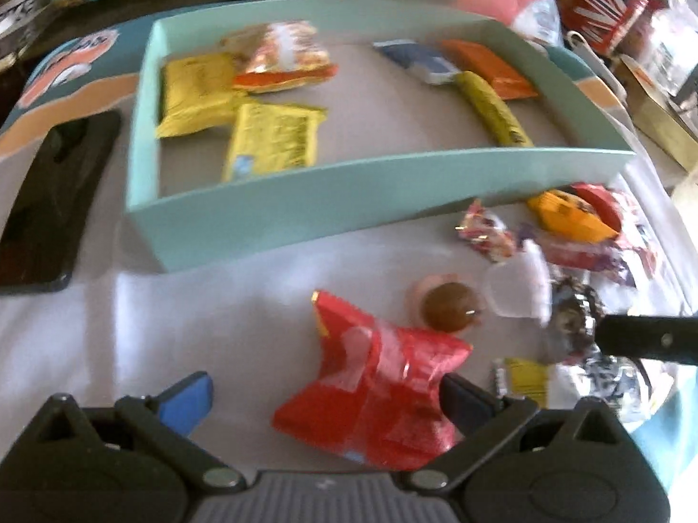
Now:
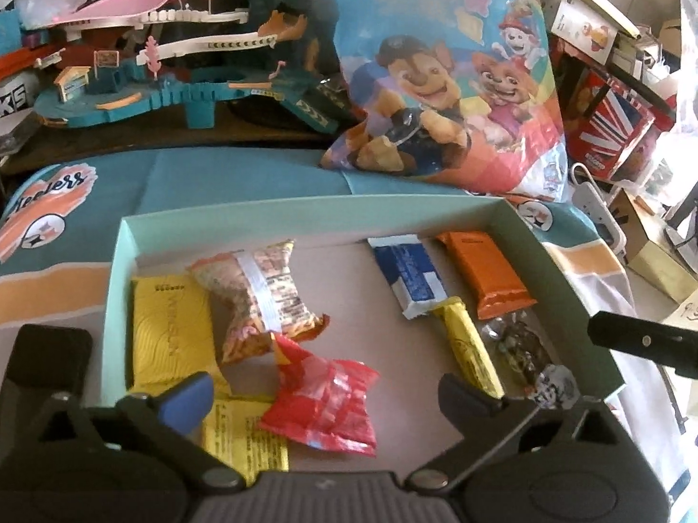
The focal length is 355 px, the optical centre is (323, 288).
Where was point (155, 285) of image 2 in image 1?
[185, 62]
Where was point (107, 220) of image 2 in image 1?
[134, 51]
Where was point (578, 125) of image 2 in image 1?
[572, 1]
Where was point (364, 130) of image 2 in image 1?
out of view
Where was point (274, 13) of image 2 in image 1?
out of view
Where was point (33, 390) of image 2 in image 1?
[58, 163]
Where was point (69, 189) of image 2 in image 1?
[93, 47]
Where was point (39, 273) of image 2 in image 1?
[69, 96]
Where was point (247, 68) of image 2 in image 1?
out of view
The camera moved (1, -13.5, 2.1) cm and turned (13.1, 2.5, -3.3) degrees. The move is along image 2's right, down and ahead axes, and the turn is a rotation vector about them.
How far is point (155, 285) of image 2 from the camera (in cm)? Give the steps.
In image 1: (185, 62)
Lens distortion: too large to triangulate
Estimated depth ≈ 24.7 cm
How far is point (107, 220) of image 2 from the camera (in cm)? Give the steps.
In image 1: (134, 51)
Lens distortion: too large to triangulate
Estimated depth ≈ 31.4 cm
